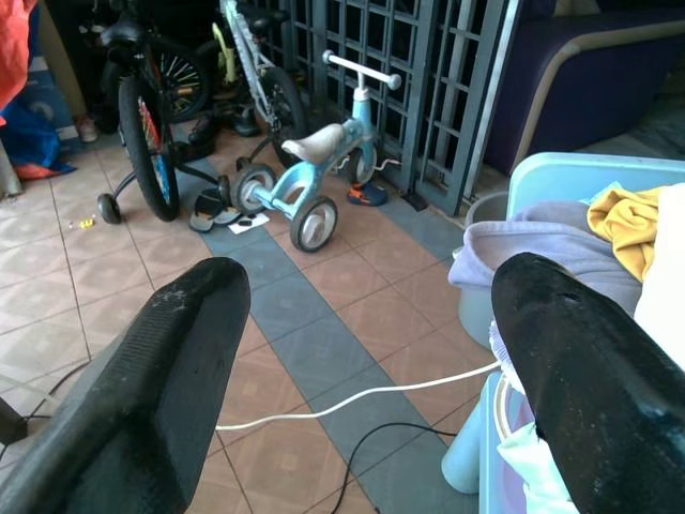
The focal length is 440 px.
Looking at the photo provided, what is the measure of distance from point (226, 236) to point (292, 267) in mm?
266

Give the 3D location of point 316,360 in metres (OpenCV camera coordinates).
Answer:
(-0.077, 0.256, 1.055)

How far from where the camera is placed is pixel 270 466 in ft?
2.873

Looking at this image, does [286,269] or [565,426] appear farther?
[286,269]

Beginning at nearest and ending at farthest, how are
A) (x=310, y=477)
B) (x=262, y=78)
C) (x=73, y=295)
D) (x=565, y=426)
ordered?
(x=565, y=426), (x=310, y=477), (x=73, y=295), (x=262, y=78)

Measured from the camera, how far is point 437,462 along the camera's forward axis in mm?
889

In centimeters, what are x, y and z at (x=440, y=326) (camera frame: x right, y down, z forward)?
(23.9, 18.6, 113.5)

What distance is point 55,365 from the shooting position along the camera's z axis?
1.041 metres

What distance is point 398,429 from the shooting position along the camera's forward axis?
0.935 m

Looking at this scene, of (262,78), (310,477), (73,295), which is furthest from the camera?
(262,78)

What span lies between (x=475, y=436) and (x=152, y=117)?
1.303m

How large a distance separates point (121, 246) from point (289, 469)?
88.5 cm

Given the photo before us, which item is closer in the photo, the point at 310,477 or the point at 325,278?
the point at 310,477

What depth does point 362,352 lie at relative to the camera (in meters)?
1.071

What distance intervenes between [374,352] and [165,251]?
726 millimetres

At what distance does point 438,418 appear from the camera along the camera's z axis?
95.5 centimetres

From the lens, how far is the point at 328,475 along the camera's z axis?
2.845 ft

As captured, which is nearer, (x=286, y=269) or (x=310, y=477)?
(x=310, y=477)

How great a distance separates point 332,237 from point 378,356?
1.511 ft

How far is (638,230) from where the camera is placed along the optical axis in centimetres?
31.0

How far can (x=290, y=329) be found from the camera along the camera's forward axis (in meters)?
1.122

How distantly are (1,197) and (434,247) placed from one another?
4.977ft

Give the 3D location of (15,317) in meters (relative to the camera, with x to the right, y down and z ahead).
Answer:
(-0.879, 0.168, 1.150)
